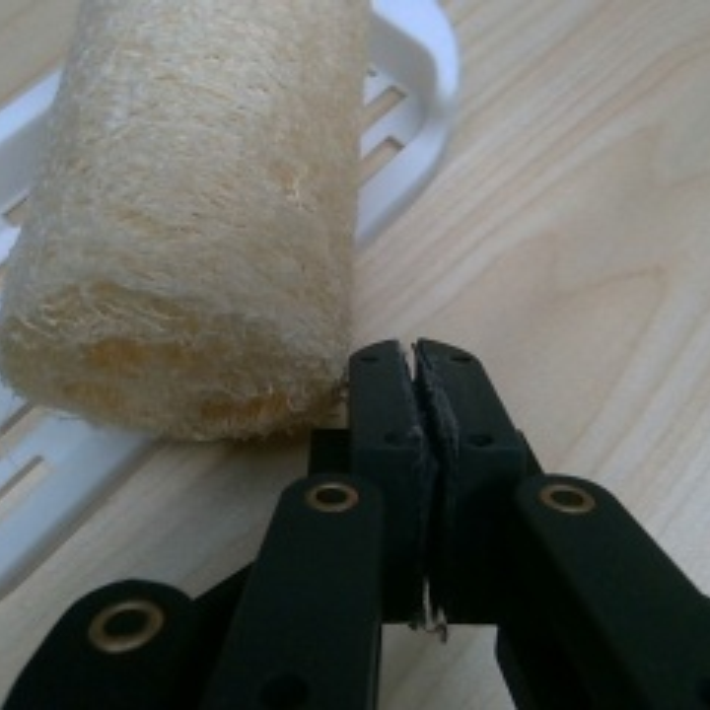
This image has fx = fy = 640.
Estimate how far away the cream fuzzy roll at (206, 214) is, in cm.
8.7
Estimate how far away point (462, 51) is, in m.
0.151
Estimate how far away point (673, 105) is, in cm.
14.7
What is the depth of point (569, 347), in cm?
12.6
